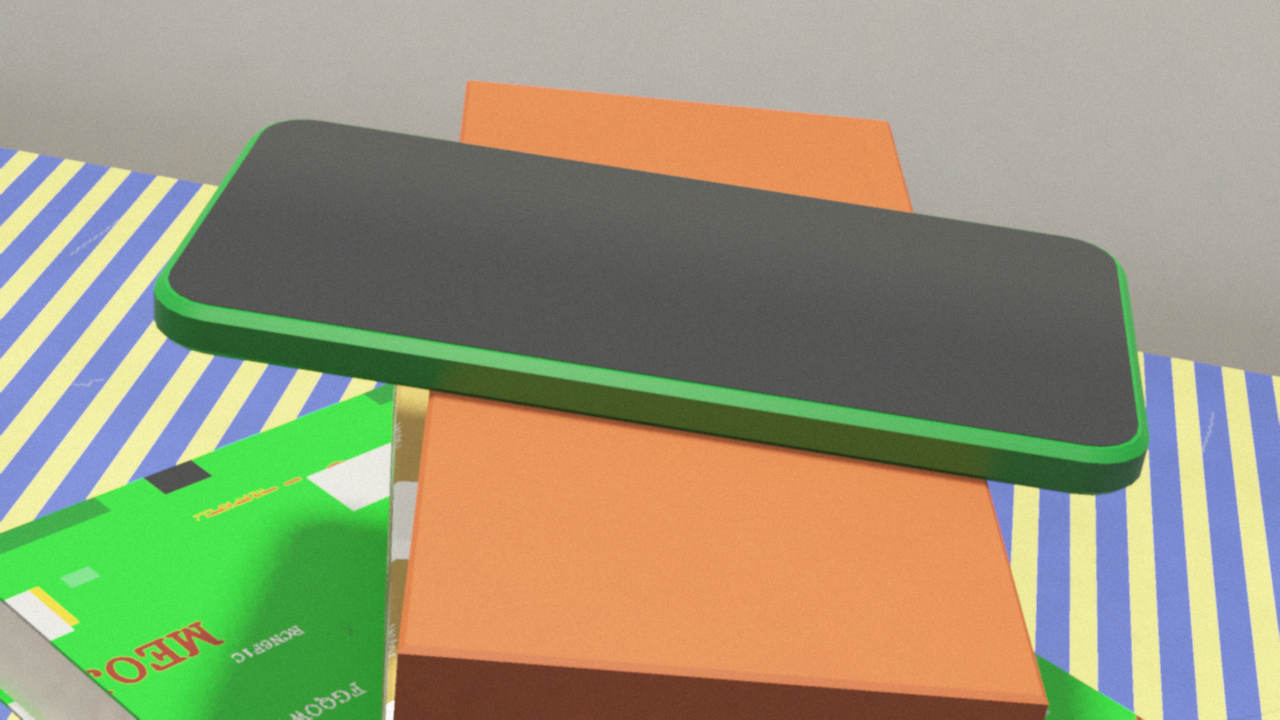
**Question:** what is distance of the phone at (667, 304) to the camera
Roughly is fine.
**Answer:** Close to 14in.

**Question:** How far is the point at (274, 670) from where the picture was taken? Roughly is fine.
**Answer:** That's 15in.

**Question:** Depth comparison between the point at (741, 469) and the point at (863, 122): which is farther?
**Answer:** The farther one is the point at (863, 122).

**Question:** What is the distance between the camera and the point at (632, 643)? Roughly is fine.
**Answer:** Roughly 11in.

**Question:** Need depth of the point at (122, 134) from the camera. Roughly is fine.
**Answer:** Estimated at 30in.

